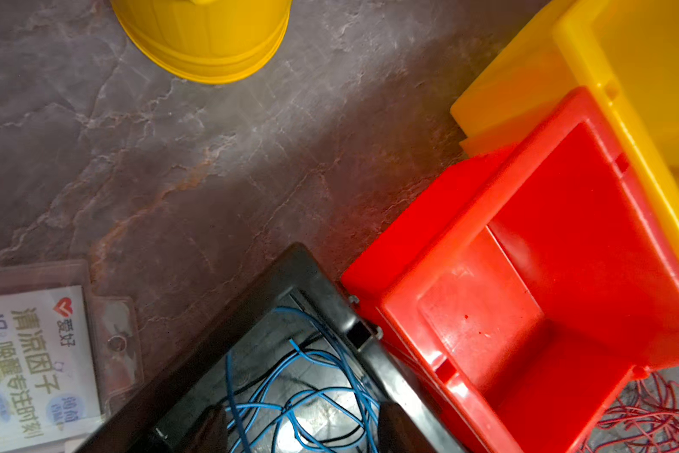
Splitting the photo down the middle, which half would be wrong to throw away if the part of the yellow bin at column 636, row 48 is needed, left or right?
Right.
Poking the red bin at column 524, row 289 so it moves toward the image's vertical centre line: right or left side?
Right.
